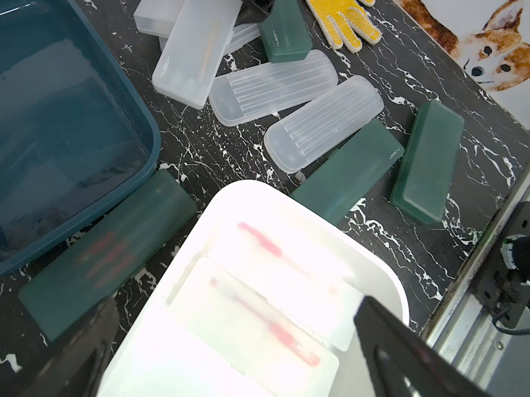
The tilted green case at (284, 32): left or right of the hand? right
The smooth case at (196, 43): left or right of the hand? left
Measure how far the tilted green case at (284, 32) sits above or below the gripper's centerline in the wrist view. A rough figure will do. up 94 mm
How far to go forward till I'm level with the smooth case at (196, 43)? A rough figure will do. 277 mm
